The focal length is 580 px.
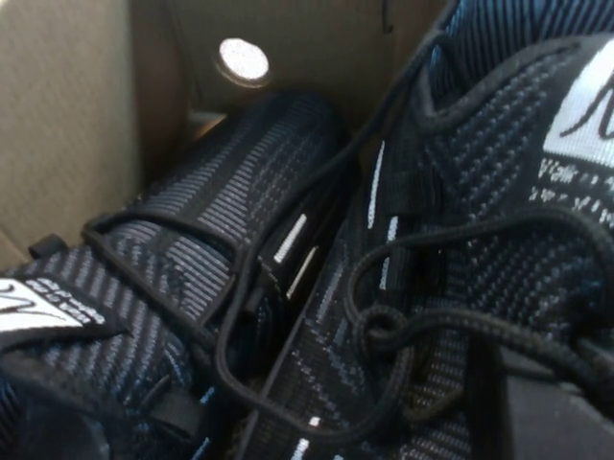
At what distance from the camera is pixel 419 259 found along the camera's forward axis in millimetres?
146

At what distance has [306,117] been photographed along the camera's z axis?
0.25 metres

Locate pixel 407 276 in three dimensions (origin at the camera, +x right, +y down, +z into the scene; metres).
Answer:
(0.026, 0.008, 0.147)

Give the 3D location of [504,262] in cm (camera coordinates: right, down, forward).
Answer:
(4.2, 0.4, 12.4)

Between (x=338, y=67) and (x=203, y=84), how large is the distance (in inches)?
2.76

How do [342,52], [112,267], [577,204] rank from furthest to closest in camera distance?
[342,52], [112,267], [577,204]

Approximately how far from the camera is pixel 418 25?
0.22m

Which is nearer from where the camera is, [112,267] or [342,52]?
[112,267]

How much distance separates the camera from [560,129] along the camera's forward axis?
0.382 ft

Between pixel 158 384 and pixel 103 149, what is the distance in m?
0.12

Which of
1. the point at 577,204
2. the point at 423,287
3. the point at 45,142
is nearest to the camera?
the point at 577,204

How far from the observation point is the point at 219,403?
0.556 ft

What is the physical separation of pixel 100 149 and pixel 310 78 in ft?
0.32

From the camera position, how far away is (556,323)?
0.10 metres

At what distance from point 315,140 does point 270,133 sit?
19 millimetres

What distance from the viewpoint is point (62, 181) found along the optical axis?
219 millimetres

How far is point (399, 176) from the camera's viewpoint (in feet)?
0.52

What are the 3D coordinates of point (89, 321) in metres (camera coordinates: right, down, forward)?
(-0.053, 0.020, 0.146)

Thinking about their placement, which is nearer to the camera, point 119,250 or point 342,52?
point 119,250

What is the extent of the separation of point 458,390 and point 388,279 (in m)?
0.04

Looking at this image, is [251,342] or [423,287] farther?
[251,342]

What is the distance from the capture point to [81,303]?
0.15 m

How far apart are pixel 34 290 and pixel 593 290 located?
12.7 cm
